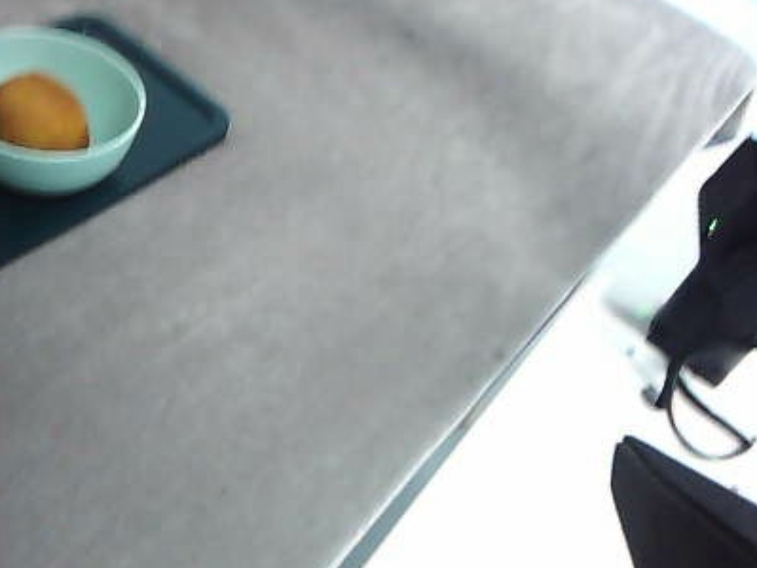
Input: Which direction and how far sideways to align the fingertips with the bowl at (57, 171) in cm? Format: JSON Positive means right.
Output: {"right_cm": -14.5}
Input: Compute the distance along the gripper's forward axis from the finger tips to the bowl. Use cm. Format: JSON
Output: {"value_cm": 39.9}
